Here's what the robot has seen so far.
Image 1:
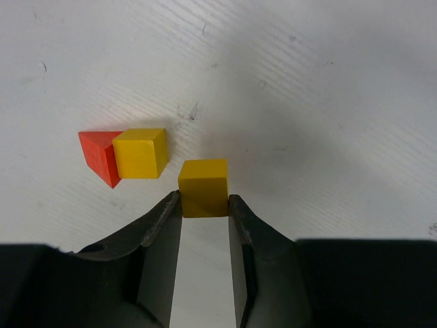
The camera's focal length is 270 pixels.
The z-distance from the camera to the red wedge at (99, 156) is 16 cm.
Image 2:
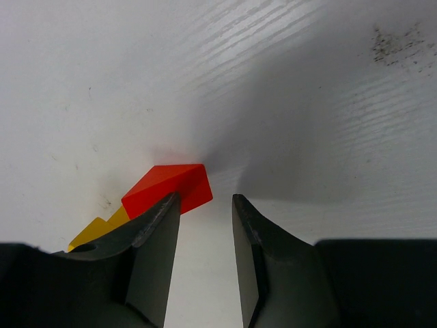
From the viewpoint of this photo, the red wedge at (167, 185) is 14 cm away.
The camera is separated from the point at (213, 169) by 15 cm.
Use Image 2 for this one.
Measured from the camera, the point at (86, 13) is 13 cm away.
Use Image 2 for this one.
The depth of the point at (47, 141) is 19 cm.
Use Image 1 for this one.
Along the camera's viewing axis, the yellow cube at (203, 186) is 14 cm out.
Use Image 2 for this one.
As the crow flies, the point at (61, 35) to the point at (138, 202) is 10 cm.
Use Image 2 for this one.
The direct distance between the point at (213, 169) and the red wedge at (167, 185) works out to 3 cm.
